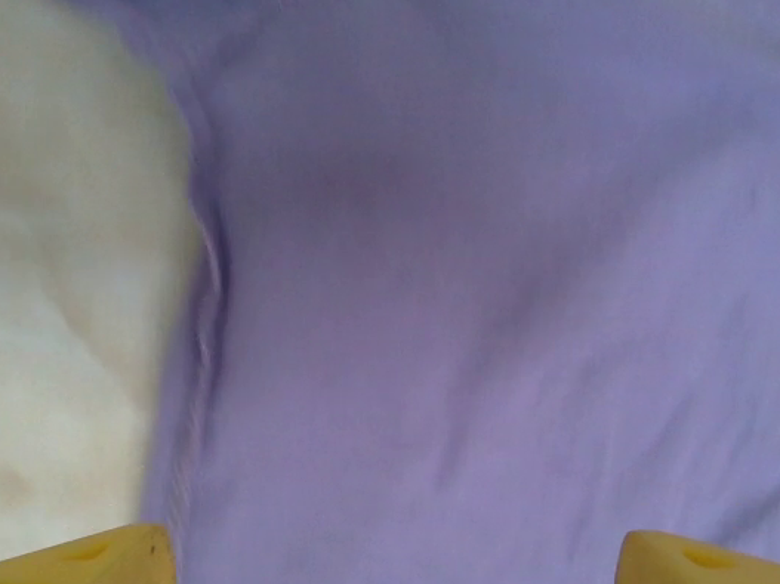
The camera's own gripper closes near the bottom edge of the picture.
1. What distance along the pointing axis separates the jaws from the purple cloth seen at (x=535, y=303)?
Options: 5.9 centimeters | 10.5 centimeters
10.5 centimeters
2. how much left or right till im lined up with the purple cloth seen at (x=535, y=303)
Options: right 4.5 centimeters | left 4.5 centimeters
right 4.5 centimeters
